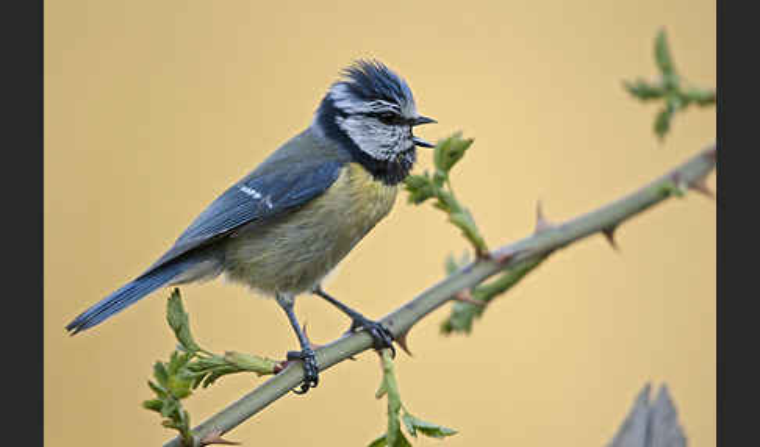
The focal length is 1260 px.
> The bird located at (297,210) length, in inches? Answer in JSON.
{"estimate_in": 4.2}
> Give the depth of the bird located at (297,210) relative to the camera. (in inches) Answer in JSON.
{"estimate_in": 12.8}
